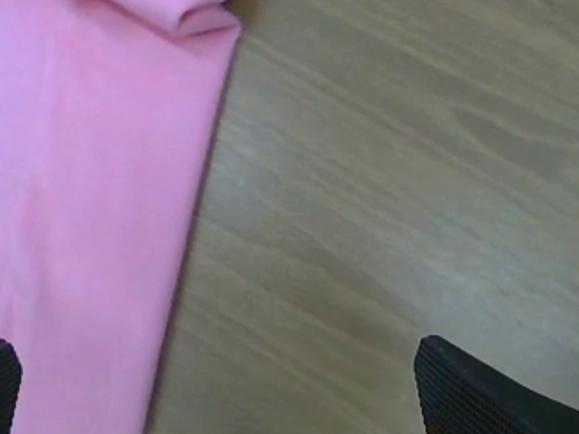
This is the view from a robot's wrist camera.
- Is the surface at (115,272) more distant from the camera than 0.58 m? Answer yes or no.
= No
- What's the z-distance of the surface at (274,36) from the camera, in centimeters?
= 28.1
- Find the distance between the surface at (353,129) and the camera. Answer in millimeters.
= 275
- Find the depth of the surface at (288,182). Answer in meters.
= 0.274
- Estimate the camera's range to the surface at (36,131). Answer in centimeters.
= 28.5
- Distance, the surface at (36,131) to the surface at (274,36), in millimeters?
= 105
